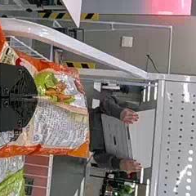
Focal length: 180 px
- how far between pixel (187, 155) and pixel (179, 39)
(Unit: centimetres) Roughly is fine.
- 190 centimetres
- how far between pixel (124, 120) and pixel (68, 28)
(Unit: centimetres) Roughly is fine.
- 111 centimetres
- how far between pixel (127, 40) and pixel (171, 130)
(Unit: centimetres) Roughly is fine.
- 181 centimetres
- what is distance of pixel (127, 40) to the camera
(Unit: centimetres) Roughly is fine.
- 205 centimetres
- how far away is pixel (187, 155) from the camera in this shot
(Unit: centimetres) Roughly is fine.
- 41 centimetres
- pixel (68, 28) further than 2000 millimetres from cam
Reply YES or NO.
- NO
